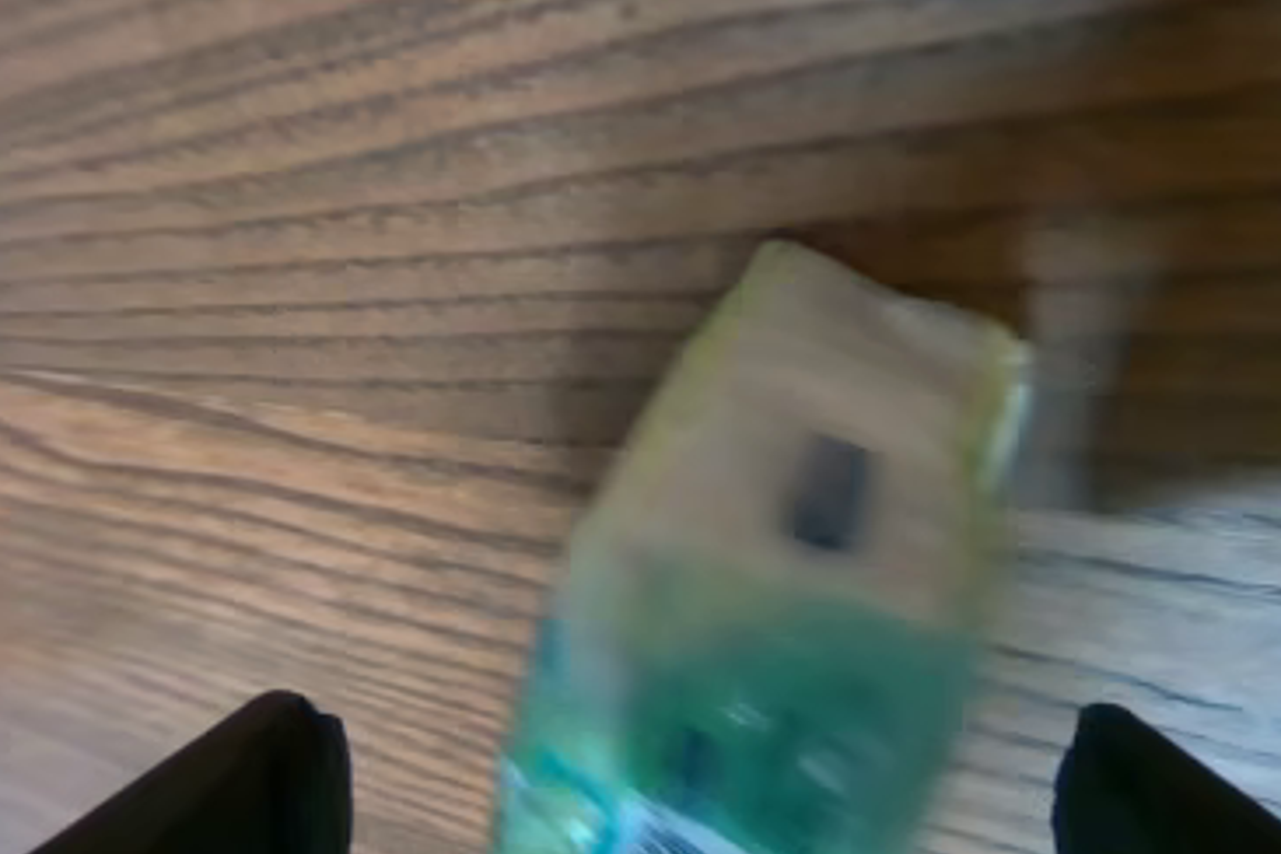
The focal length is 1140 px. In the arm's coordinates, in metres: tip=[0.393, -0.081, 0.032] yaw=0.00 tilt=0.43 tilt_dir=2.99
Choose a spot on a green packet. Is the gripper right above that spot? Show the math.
Green packet: at (754, 652)
Where the gripper would land: (675, 757)
Offset right in the picture ≈ 0.005 m
Offset up in the picture ≈ 0.010 m
Picture right, in the arm's axes = (cos(yaw), sin(yaw)) = (cos(0.00), sin(0.00)) = (1.000, 0.000)
Picture up, in the arm's axes = (-sin(yaw), cos(yaw)) = (0.000, 1.000)
Move = offset right · picture right + offset up · picture up = 0.005 · (1.000, 0.000) + 0.010 · (0.000, 1.000) = (0.005, 0.010) m
Goal = tip + move = (0.393, -0.081) + (0.005, 0.010) = (0.398, -0.071) m
Distance to move = √(0.005² + 0.010²) = 0.011 m
Lined up (within 0.02 m)? 0.011 < 0.02, so yes
